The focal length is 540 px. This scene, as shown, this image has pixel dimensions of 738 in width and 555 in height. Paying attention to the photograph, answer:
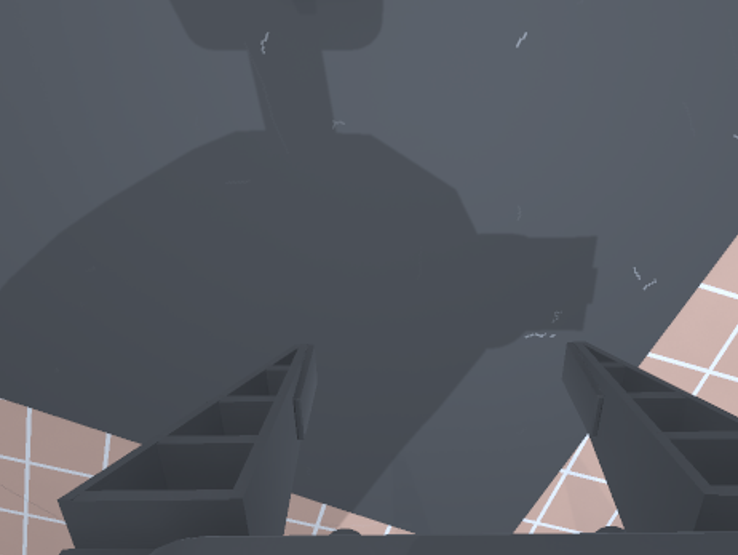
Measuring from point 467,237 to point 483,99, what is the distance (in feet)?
0.136

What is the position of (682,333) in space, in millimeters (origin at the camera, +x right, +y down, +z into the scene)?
(110, 20, 183)

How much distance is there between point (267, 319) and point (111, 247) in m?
0.054

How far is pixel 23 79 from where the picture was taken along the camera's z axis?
0.523 feet

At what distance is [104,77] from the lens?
158mm

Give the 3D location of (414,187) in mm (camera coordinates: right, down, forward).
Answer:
(14, -27, 166)

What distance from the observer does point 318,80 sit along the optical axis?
0.510 feet

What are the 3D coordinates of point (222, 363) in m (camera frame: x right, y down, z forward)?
(-0.052, 0.031, 0.194)

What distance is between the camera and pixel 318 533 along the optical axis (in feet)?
0.748

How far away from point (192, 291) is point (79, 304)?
0.039 meters

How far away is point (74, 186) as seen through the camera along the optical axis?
0.561 feet

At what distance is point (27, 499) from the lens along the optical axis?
22.6 centimetres

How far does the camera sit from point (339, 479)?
21.3 centimetres

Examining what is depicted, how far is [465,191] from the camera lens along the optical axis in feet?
0.544

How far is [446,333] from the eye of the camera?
0.186 meters
